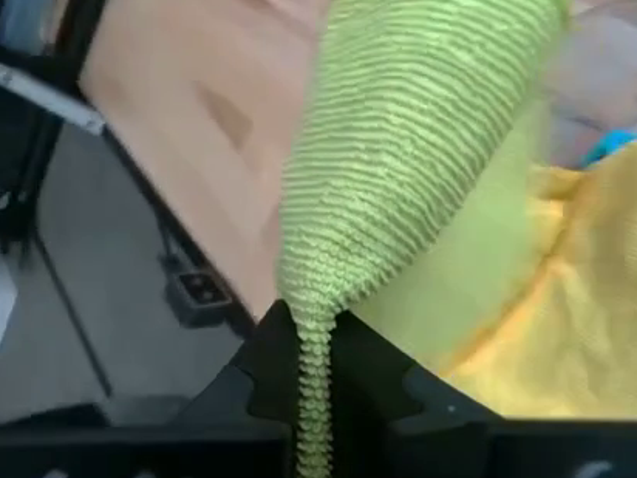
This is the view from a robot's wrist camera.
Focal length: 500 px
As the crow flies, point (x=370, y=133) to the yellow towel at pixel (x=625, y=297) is 20 cm.
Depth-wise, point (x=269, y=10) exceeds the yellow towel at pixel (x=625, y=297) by 19 cm.
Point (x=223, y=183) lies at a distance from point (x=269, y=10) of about 16 cm.
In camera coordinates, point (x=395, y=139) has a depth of 10 cm.
